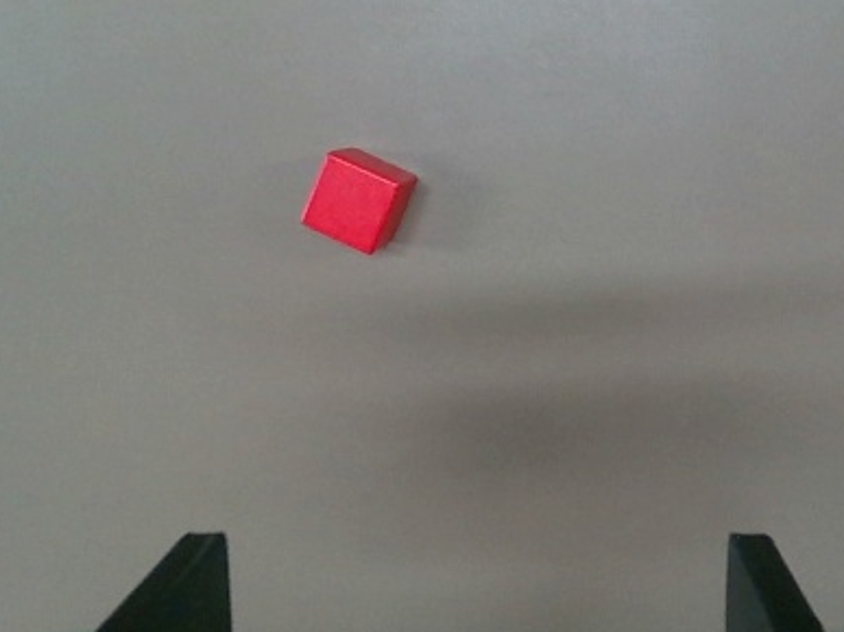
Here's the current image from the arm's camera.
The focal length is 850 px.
**Question:** From the wrist camera, does the red block at (360, 197) show up left or right of the gripper? Reply in plain English.
**Answer:** Easy: left.

**Question:** What depth does the camera see the red block at (360, 197) at (mm)? No need to be exact. Reply in plain English.
**Answer:** It's roughly 506 millimeters from the lens.

